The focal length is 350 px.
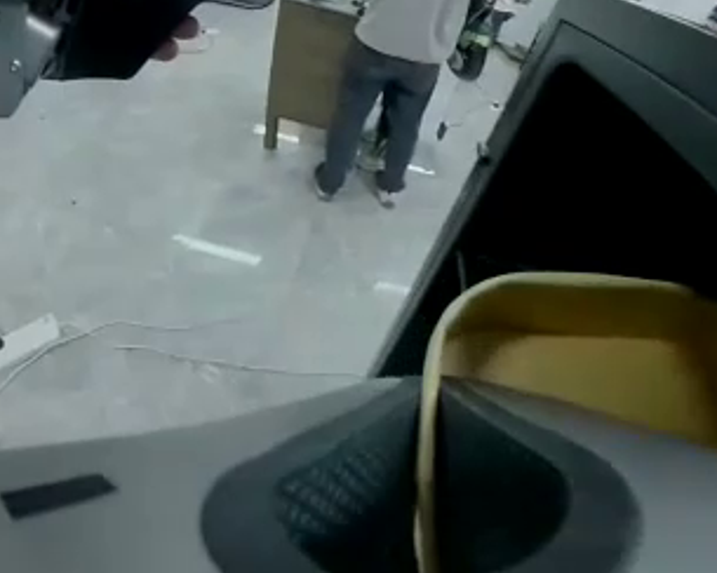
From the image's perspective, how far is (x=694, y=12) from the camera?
5.467 feet

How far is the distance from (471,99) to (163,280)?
2740 millimetres

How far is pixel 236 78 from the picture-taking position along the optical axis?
6.679 ft

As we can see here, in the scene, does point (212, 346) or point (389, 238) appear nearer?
point (212, 346)

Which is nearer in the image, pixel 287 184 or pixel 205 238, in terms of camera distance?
pixel 205 238

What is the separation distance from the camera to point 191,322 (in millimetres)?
1103

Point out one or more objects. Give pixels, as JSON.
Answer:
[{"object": "cream-yellow plastic container", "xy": [610, 365]}]

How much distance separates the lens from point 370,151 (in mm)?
1715

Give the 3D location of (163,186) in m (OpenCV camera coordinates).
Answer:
(-0.819, -0.376, 1.384)

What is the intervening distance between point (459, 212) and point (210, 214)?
1.31 metres

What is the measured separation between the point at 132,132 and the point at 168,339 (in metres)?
1.12

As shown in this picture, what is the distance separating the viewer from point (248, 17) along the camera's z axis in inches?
110.23

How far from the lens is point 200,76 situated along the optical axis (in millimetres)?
1957

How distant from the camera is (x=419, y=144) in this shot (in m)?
2.00

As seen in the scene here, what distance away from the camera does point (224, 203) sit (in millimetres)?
1403

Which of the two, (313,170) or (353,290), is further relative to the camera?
(313,170)

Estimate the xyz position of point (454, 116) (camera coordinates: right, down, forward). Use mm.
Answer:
(702, -1271, 2375)

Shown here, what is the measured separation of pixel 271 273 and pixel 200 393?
0.46 metres
